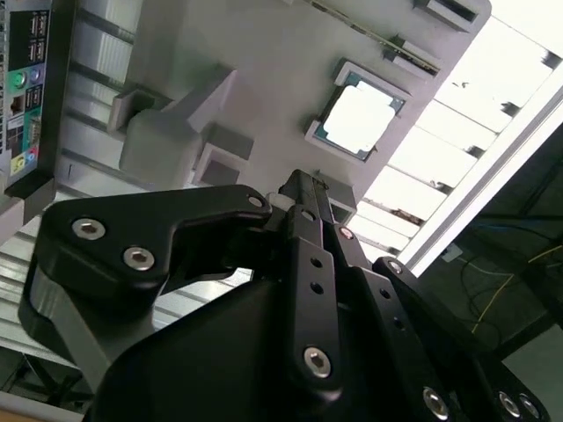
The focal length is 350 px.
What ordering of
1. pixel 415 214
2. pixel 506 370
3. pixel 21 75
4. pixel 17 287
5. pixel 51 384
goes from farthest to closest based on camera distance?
pixel 51 384 > pixel 17 287 > pixel 415 214 > pixel 21 75 > pixel 506 370

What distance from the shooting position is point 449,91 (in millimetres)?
267

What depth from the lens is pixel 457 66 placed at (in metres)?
0.257

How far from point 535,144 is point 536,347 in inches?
69.30

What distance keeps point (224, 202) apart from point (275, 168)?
0.201m

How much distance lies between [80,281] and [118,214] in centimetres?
1.8

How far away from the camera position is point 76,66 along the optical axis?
269 mm

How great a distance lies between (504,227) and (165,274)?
4.573 ft

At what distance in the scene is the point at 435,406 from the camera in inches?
2.52

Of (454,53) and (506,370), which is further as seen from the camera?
(454,53)

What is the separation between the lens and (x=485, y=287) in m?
1.463

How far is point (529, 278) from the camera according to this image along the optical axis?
4.371 ft

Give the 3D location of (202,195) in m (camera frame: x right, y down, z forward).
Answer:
(-0.023, -0.004, 0.102)

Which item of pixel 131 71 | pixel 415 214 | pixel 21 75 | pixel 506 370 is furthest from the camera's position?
pixel 415 214

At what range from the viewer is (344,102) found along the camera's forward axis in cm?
25.4

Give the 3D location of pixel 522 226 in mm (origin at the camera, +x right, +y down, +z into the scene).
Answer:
(863, 61, 1229)

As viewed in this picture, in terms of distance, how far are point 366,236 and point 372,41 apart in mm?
177

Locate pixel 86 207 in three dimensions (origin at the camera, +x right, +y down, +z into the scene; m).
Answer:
(-0.043, 0.000, 0.077)

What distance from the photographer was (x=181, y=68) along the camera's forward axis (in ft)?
0.857

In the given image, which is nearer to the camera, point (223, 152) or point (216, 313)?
point (216, 313)

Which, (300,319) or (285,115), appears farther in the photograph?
(285,115)

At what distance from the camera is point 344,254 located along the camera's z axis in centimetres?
11.0

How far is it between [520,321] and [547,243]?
0.481 meters
